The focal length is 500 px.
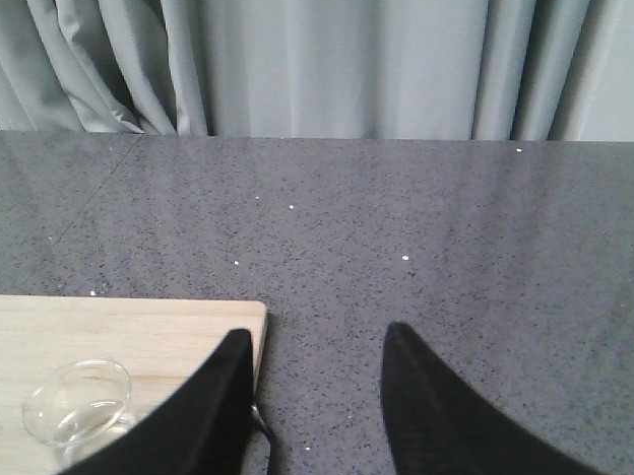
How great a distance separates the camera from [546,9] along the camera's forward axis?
1.813 feet

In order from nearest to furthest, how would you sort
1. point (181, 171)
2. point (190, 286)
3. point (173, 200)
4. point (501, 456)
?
1. point (501, 456)
2. point (190, 286)
3. point (173, 200)
4. point (181, 171)

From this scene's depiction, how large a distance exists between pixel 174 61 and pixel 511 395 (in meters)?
0.505

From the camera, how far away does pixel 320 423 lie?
319mm

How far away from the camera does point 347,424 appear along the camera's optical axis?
0.318 metres

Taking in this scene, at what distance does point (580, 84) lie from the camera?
59.3 cm

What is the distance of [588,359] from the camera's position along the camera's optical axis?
35.5 centimetres

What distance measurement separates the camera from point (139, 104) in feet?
2.068

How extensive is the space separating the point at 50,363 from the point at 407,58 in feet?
1.584

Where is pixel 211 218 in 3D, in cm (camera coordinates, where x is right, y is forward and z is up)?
(-10.6, 50.4, 1.9)

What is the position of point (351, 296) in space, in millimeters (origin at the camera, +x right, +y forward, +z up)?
(28, 409, -49)

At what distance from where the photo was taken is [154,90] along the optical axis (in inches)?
24.29

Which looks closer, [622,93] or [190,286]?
[190,286]

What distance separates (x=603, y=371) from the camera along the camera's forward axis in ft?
1.137

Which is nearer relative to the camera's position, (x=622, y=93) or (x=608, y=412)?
(x=608, y=412)

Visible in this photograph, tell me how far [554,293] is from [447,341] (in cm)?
10.9

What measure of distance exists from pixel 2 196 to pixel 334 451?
456 mm

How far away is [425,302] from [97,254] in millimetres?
296

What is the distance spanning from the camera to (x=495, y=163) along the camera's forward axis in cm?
58.2

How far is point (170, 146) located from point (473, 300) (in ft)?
1.374

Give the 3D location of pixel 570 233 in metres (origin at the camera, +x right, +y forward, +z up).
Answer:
(0.241, 0.473, 0.003)

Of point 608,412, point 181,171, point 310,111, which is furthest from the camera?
point 310,111

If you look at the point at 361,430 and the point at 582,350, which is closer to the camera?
the point at 361,430
